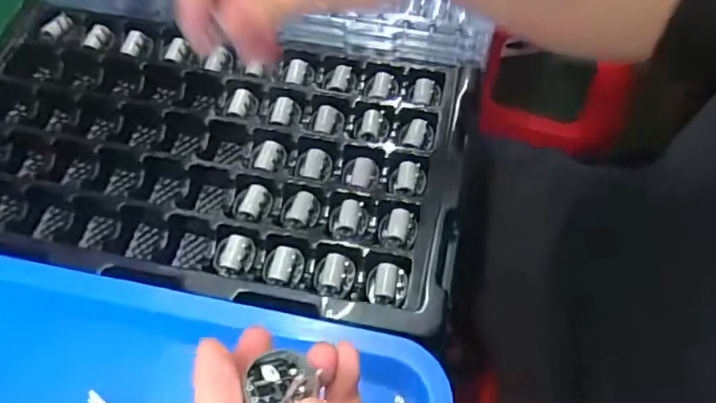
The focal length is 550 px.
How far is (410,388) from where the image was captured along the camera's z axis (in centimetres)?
33.7

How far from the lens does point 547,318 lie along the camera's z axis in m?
0.45

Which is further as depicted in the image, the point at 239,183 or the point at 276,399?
the point at 239,183

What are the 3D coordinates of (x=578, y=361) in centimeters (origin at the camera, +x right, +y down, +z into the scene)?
(16.7, 12.1, 41.8)

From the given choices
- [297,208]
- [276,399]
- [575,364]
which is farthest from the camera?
[575,364]

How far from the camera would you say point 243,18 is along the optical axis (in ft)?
0.81

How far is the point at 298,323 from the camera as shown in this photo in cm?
32.6

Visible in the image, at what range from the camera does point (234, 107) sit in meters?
0.41

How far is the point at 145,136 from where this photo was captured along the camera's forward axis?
0.42 meters

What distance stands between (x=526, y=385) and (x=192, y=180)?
301 millimetres

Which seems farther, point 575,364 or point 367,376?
point 575,364

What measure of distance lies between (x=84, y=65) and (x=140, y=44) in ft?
0.16

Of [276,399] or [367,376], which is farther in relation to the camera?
[367,376]

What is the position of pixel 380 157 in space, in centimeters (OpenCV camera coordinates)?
(1.6, -3.1, 38.4)

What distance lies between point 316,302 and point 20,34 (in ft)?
1.03

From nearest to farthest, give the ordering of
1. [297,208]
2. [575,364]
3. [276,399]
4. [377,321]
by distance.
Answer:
[276,399] → [377,321] → [297,208] → [575,364]

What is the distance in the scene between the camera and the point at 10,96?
0.45 meters

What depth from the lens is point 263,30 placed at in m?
0.26

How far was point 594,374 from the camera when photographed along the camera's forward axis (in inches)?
15.88

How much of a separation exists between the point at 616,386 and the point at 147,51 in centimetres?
42.6

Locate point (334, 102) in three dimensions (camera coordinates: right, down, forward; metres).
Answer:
(-0.017, -0.073, 0.402)

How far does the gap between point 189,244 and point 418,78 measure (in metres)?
0.20

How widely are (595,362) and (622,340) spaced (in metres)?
0.03
